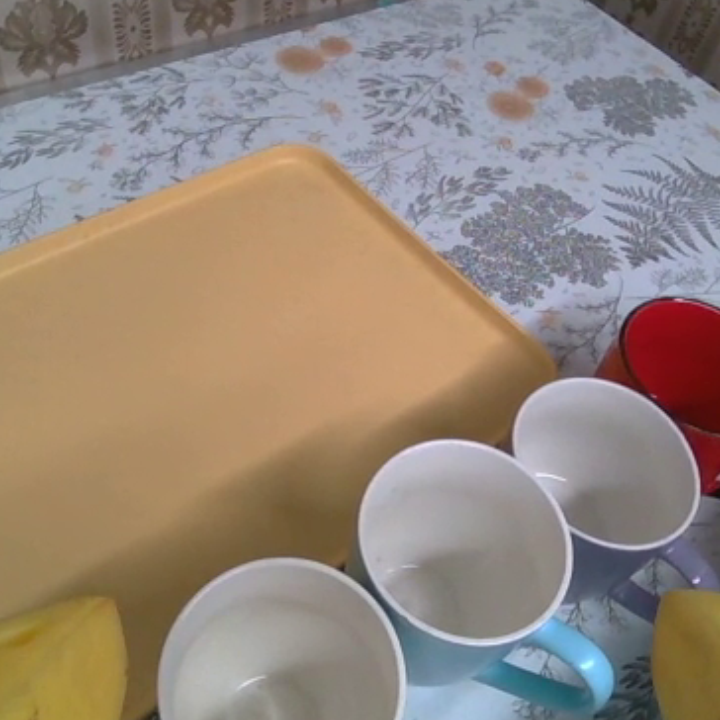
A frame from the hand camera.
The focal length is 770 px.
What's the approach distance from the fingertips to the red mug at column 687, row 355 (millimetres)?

319 millimetres

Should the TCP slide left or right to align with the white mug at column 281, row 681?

Left

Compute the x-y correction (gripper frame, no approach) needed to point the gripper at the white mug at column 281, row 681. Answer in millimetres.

Left 43 millimetres; down 205 millimetres

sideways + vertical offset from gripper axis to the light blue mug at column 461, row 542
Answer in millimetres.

Right 36 millimetres; down 157 millimetres

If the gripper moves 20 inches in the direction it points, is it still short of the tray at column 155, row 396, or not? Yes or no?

No

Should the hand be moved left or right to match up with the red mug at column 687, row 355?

Right

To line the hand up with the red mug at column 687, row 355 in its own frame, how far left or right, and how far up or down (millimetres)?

Right 173 millimetres; down 121 millimetres

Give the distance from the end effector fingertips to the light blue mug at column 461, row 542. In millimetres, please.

258 millimetres

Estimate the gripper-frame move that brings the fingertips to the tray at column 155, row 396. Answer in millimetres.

Left 123 millimetres; down 136 millimetres; forward 297 millimetres

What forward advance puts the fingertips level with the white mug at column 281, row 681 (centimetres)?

16.8 centimetres

